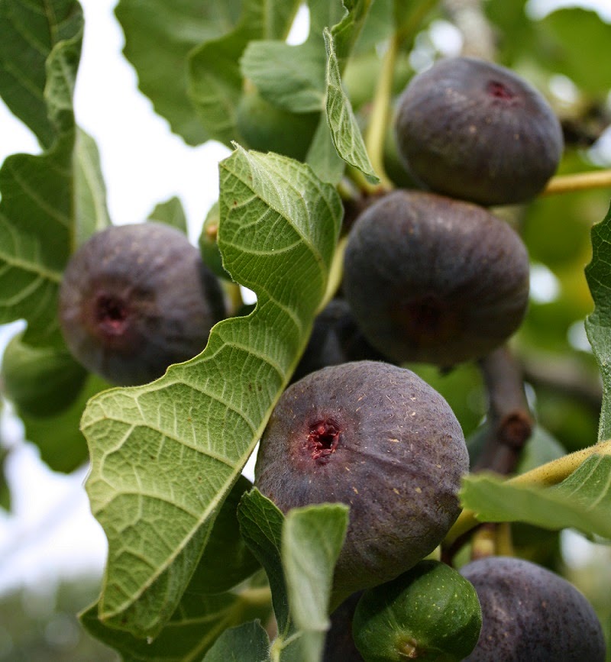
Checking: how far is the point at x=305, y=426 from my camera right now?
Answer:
Its depth is about 28.4 cm.
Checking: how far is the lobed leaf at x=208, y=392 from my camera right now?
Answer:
Its depth is about 28.6 cm.
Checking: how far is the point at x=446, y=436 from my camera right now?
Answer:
Its depth is about 27.5 cm.
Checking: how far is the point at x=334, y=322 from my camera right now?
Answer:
Its depth is about 36.5 cm.
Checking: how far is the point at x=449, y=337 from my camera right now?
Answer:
Its depth is about 35.3 cm.
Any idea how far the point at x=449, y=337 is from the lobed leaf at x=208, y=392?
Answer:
approx 9.3 cm
